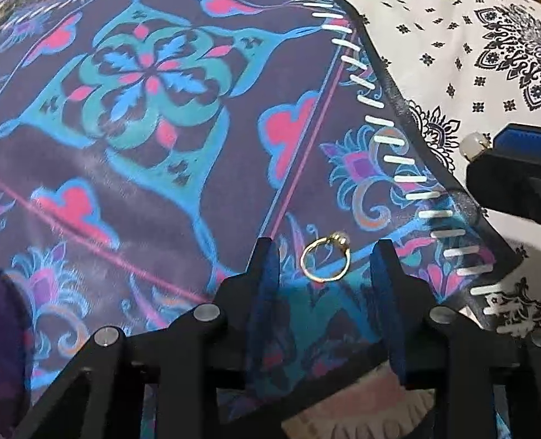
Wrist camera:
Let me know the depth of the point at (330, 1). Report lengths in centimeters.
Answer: 14.9 centimeters.
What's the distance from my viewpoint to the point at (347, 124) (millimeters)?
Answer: Approximately 138 millimeters.
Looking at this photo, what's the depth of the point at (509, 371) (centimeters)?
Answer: Roughly 5.6 centimeters.
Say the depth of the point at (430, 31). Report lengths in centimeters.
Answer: Depth: 15.5 centimeters.
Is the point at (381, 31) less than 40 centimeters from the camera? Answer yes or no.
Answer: yes
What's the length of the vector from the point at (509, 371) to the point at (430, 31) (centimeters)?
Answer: Just about 17.7 centimeters.
